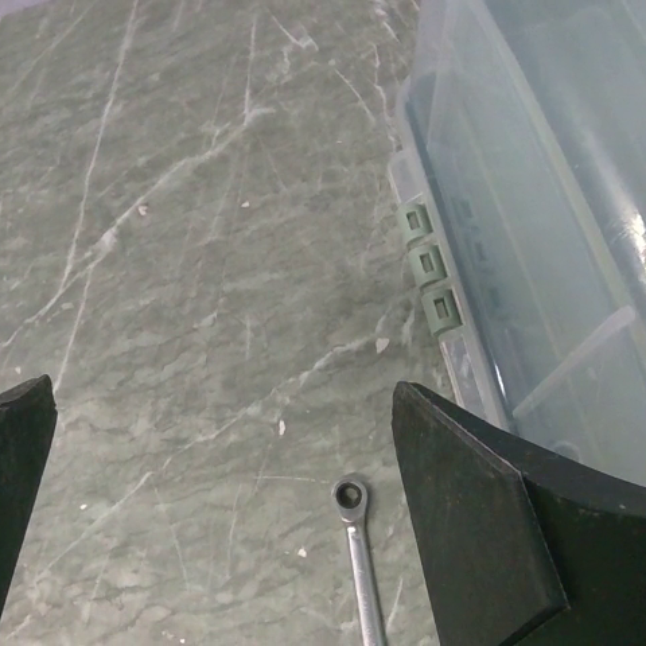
viewer distance to the wrench (inches): 12.3
the wrench sideways distance from gripper (inches): 2.4 to the right
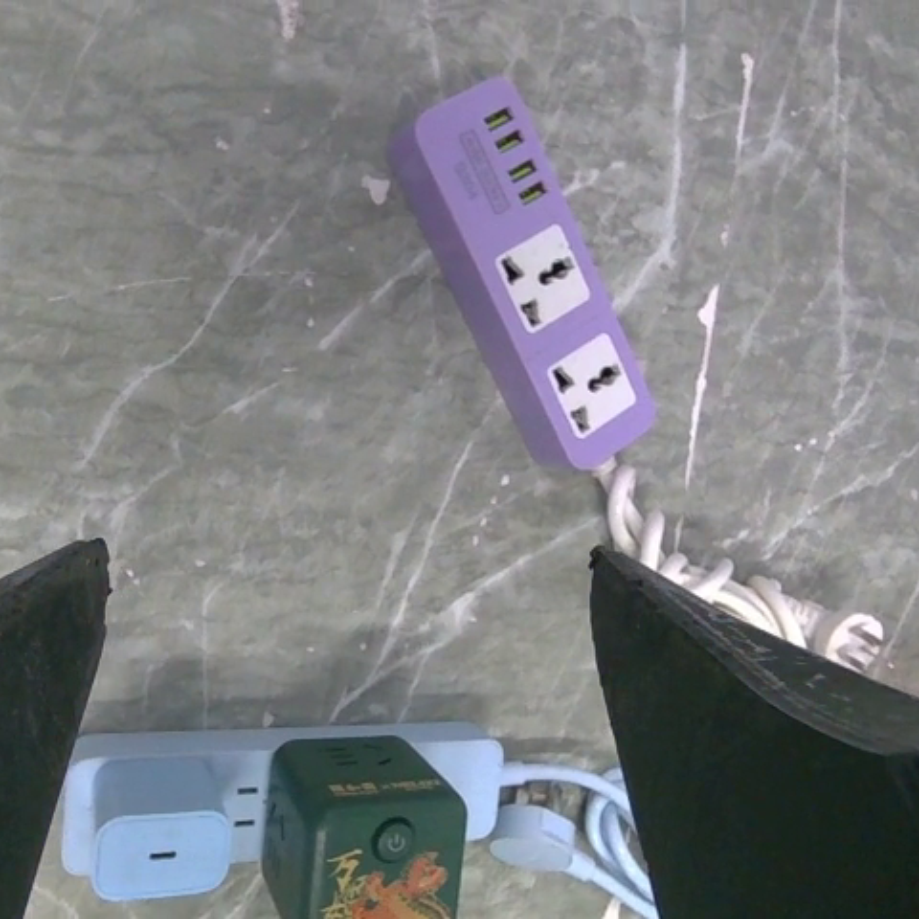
viewer distance to the purple socket block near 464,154 (inches): 12.5
the purple socket block sideways distance from gripper (inches): 1.4 to the right
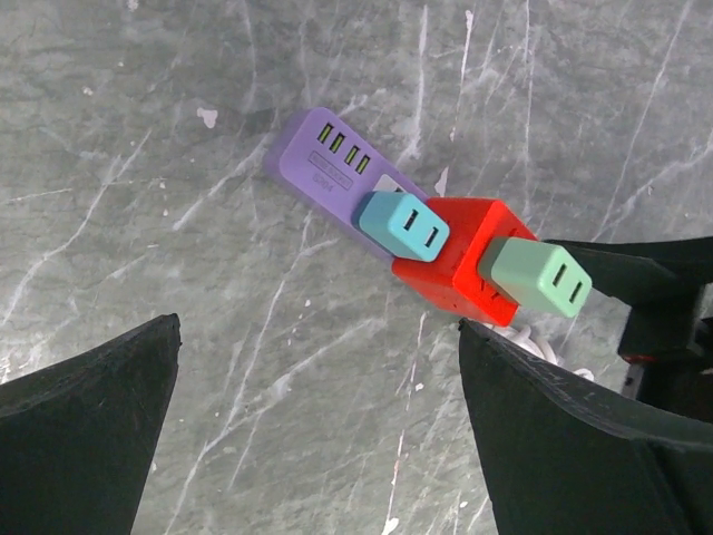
viewer distance to the purple power strip (inches): 11.3
the socket block near 530,268 sideways distance from gripper (inches): 4.1 to the right
